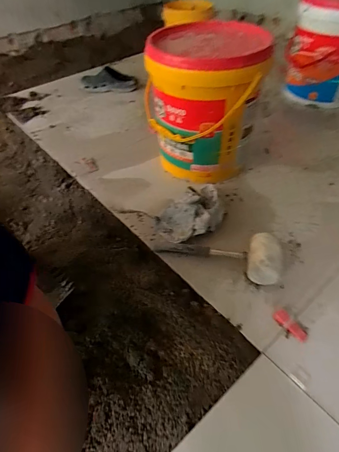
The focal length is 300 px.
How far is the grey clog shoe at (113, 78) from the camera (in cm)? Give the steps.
Edge pixels: (80, 80), (138, 80)
Real size across the line of sight ≈ 25.7 cm
Size in the image = 138 - 80 = 58 px
Depth = focal length · real size / size in the image = 300 · 25.7 / 58 = 132.9 cm
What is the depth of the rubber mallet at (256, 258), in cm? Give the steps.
Edge pixels: (159, 243), (279, 281)
Real size across the line of sight ≈ 29.2 cm
Size in the image = √((279 - 159)² + (281 - 243)²) = 126 px
Depth = focal length · real size / size in the image = 300 · 29.2 / 126 = 69.5 cm
